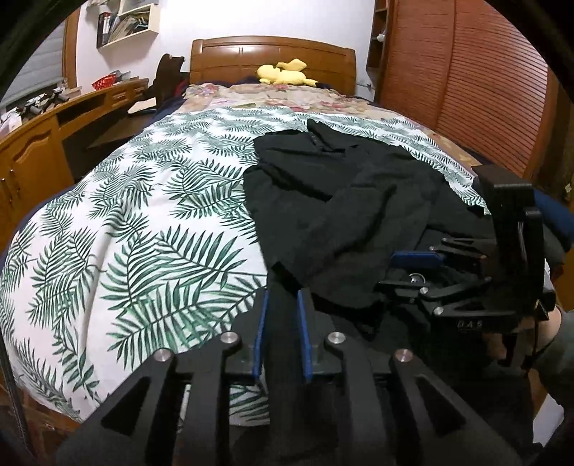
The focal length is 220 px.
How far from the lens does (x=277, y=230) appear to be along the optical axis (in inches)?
9.25

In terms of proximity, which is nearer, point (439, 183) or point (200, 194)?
point (200, 194)

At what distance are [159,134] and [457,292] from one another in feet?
2.550

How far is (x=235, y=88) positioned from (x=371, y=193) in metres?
1.467

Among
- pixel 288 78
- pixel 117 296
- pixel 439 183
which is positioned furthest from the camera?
pixel 288 78

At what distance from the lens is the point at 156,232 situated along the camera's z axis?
236 millimetres

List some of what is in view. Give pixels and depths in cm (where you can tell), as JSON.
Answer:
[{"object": "slatted wardrobe", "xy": [466, 79]}, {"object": "yellow plush toy", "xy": [283, 74], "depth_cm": 134.7}, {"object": "white leaf-print cover", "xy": [144, 215], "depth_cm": 26.0}, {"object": "large black garment", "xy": [344, 201], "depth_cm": 24.2}, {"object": "wooden headboard", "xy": [273, 54], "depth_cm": 134.7}, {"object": "floral blanket", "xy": [273, 97]}]

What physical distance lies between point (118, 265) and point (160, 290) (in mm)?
73

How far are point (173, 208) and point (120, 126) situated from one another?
129.8cm

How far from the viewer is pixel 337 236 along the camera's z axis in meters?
0.202

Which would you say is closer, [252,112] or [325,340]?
[325,340]

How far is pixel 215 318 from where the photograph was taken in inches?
5.99

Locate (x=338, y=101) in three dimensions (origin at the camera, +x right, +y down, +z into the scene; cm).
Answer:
(36.1, -93.5, 126.6)

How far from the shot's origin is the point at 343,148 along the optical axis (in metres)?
0.486

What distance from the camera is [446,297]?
127mm

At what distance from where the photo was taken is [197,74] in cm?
132.3

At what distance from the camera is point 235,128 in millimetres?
569

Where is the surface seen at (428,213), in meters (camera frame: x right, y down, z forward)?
(0.212, -0.037, 0.277)
